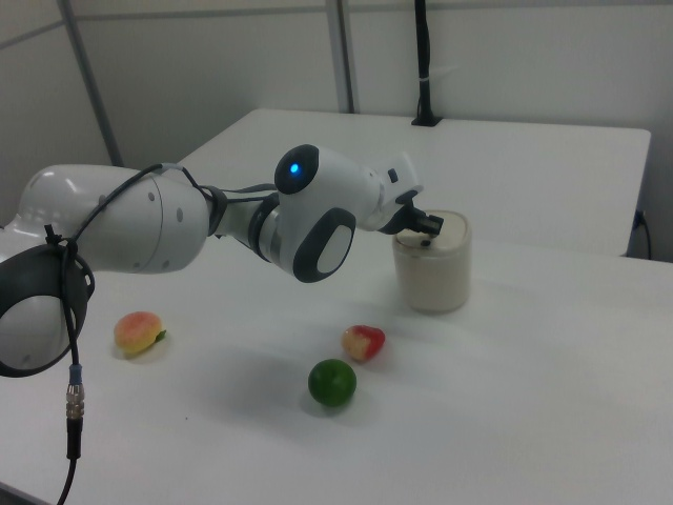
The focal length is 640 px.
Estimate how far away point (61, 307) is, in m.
0.542
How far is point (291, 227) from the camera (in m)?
0.815
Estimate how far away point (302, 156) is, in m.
0.799
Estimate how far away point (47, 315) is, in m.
0.530
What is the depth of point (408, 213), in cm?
94.3
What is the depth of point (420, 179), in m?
0.874
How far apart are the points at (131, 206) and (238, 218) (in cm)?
25.7
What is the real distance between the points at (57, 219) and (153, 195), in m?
0.097
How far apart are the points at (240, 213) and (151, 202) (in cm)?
23.6
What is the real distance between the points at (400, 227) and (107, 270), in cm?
44.9
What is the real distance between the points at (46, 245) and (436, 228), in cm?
58.0
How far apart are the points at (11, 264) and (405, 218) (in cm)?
55.7
